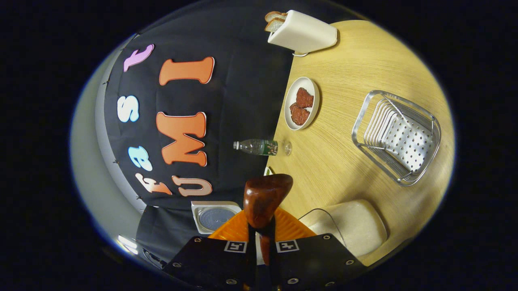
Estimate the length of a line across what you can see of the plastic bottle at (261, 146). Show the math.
Real size ≈ 15.2 cm
Edge pixels: (233, 145), (277, 147)
Apparent size = √((277 - 233)² + (147 - 145)²) = 44 px
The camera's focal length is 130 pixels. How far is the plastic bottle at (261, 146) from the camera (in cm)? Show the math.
Depth = focal length · real size / apparent size = 130 · 15.2 / 44 = 44.9 cm
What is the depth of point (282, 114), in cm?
60.7
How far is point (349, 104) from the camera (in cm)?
22.2
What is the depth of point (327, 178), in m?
0.297
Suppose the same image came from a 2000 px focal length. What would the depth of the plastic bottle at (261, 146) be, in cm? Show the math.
Depth = focal length · real size / apparent size = 2000 · 15.2 / 44 = 690.9 cm
